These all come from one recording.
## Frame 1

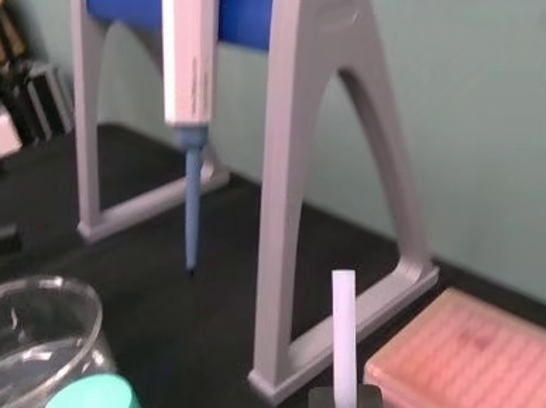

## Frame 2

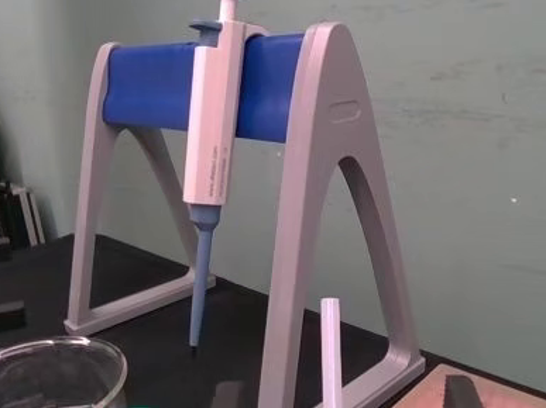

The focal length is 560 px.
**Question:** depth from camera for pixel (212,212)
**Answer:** 37.1 centimeters

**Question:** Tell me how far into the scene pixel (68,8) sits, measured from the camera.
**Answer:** 128.9 centimeters

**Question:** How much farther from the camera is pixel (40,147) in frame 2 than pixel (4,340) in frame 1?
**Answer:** 129.8 centimeters

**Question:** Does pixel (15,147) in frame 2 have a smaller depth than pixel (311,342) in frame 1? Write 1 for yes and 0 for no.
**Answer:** 0

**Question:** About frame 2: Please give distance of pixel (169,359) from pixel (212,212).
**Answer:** 19.1 centimeters

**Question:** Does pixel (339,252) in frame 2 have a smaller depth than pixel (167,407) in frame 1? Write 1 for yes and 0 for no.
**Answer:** 0

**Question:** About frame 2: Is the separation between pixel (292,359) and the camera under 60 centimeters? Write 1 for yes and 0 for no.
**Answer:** 1

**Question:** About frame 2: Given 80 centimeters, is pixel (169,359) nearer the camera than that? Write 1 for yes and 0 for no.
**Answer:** 1

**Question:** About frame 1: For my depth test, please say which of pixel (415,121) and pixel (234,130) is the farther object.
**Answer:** pixel (234,130)

